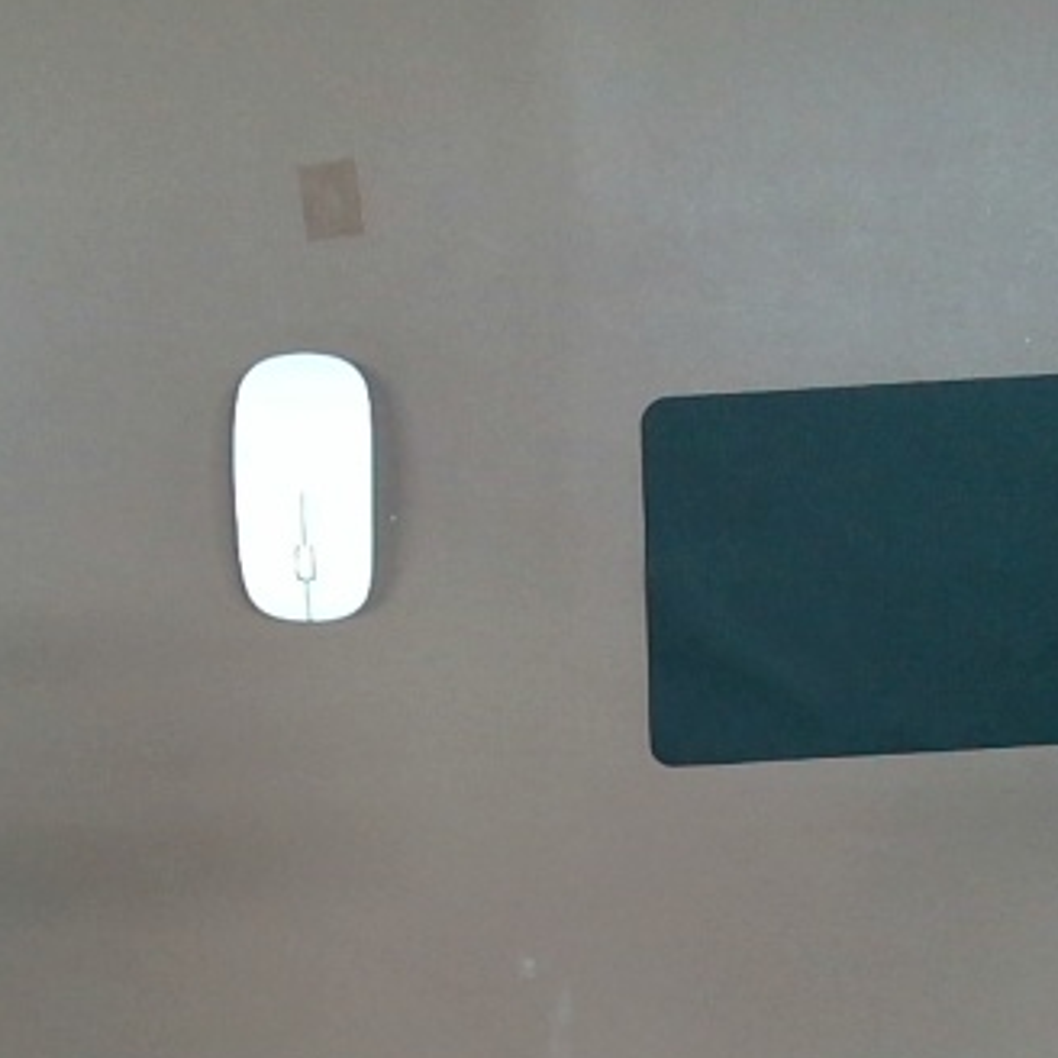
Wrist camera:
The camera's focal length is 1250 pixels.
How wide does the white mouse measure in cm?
5.9
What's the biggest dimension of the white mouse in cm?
11.2
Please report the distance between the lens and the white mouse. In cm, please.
52.3
